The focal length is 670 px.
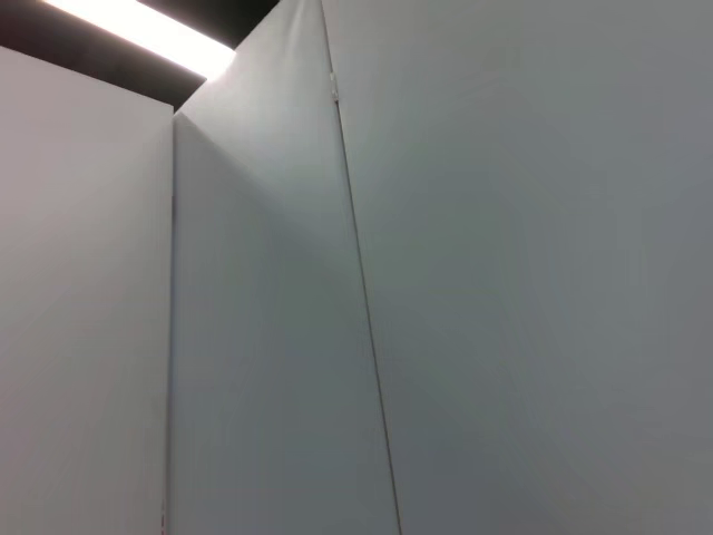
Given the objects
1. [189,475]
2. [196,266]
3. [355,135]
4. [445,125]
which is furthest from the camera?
[196,266]

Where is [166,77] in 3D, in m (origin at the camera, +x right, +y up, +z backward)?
(-0.966, 0.937, -3.318)

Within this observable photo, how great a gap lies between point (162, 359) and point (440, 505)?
0.531m

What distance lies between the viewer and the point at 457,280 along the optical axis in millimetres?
598

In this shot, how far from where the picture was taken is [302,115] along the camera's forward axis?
2.786 ft

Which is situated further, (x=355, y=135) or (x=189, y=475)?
(x=189, y=475)

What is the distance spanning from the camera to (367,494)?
62.1cm

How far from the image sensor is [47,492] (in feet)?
2.551

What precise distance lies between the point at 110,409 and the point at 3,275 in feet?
0.692

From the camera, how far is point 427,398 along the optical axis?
0.594m

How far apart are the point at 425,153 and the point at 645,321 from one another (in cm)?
28.2

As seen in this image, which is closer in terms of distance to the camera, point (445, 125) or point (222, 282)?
point (445, 125)

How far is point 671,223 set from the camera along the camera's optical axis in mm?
468

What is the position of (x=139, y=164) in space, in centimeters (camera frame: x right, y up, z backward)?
(-34.7, 16.2, -105.0)

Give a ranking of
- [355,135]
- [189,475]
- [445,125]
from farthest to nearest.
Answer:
[189,475] > [355,135] > [445,125]

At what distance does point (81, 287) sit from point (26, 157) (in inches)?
7.46

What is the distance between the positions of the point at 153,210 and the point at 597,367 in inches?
29.88

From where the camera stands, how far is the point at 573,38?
1.848ft

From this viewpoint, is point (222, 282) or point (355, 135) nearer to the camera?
point (355, 135)

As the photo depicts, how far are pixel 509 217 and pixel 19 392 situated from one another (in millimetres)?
605

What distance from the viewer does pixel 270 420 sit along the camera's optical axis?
2.486ft

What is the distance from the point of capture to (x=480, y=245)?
0.587m

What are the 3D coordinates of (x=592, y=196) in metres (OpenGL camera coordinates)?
(0.174, 0.055, -0.517)
